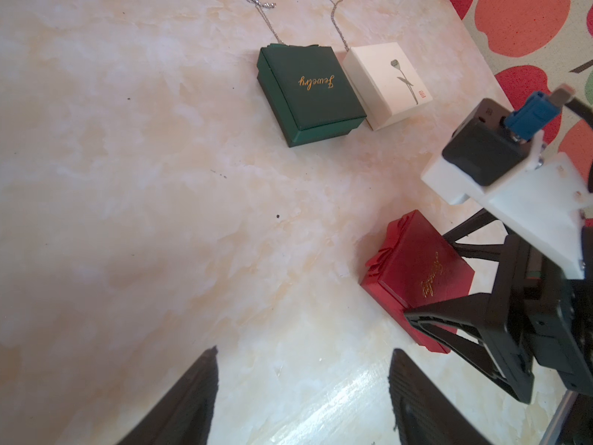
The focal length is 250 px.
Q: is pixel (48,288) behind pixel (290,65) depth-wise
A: No
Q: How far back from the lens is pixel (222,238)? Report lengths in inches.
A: 7.8 inches
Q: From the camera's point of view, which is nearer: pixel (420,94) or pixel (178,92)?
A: Pixel (178,92)
